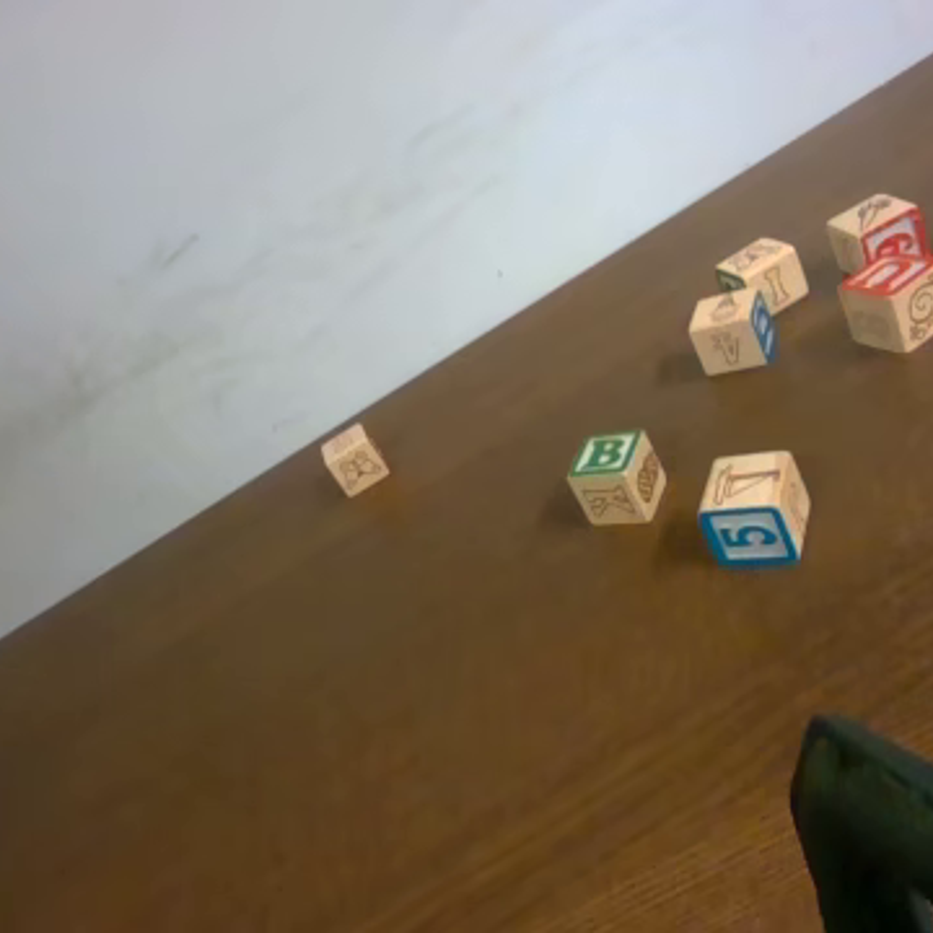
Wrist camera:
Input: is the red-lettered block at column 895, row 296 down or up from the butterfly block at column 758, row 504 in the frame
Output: Up
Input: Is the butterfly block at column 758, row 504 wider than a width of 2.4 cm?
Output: Yep
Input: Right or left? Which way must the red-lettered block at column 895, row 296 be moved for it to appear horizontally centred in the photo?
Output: Left
